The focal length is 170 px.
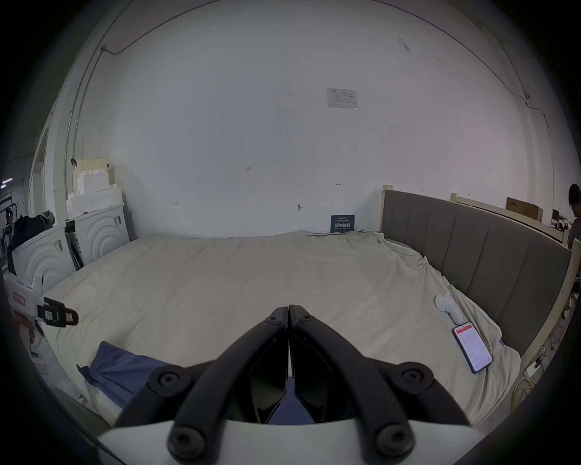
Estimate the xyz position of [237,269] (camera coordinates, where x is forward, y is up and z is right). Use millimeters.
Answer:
(712, -157, -230)

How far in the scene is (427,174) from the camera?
1.070m

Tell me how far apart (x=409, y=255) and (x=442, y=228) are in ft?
0.683

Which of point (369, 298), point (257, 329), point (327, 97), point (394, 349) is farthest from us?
point (327, 97)

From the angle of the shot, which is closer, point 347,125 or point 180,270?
point 180,270

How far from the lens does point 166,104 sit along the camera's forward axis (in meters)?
0.923

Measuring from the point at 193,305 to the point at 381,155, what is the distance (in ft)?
4.545

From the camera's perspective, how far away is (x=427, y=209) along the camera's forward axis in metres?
0.610

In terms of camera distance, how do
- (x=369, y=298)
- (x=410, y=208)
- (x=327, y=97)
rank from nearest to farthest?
(x=369, y=298), (x=410, y=208), (x=327, y=97)

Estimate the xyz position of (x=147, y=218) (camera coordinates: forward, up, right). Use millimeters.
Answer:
(1220, 133, -1313)

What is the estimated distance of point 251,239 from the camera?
1100 mm

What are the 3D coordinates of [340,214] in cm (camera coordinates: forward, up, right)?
(118.8, 13.2, 35.6)

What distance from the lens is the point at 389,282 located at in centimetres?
53.9

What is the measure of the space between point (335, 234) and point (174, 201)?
1.268 metres

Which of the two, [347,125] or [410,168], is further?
[410,168]

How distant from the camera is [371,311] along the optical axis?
430 millimetres

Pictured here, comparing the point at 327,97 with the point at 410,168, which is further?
the point at 410,168

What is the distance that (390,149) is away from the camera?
3.388 feet

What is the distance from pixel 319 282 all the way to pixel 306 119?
1.028 m

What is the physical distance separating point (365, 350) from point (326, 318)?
0.461 feet

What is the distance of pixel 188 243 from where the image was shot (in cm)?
104.4

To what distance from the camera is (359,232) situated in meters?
1.125

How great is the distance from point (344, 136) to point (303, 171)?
0.383 meters
